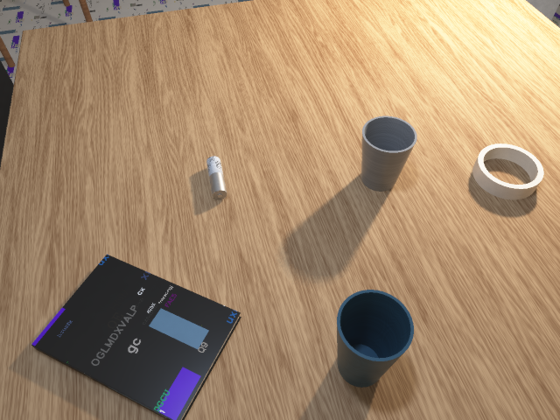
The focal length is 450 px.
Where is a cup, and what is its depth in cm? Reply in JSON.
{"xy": [371, 336], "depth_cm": 49.7}
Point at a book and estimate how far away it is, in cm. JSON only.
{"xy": [140, 336], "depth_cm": 51.3}
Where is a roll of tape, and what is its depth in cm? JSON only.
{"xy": [514, 157], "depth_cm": 69.3}
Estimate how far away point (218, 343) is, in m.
0.507
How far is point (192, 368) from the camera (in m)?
0.490
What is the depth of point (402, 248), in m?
0.601
